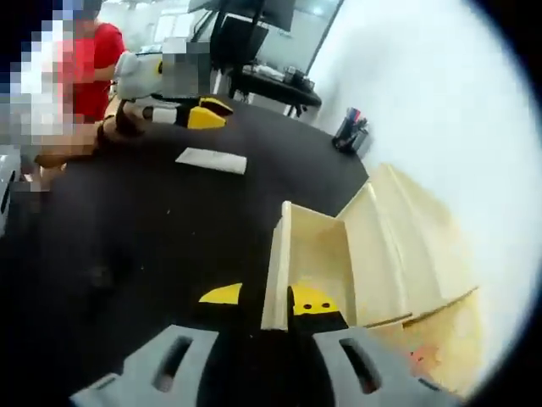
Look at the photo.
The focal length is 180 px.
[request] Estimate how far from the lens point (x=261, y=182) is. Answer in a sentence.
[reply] Point (x=261, y=182) has a depth from the camera of 288 millimetres.
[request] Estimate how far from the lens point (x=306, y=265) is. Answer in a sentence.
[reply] Point (x=306, y=265) has a depth from the camera of 160 millimetres.
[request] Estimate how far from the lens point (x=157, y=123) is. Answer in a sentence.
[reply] Point (x=157, y=123) has a depth from the camera of 313 millimetres.
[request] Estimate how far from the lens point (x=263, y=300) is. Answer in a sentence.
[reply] Point (x=263, y=300) has a depth from the camera of 168 millimetres.
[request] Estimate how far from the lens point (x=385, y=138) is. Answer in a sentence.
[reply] Point (x=385, y=138) has a depth from the camera of 408 millimetres.
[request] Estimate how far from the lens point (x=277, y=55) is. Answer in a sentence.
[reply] Point (x=277, y=55) has a depth from the camera of 1743 millimetres.
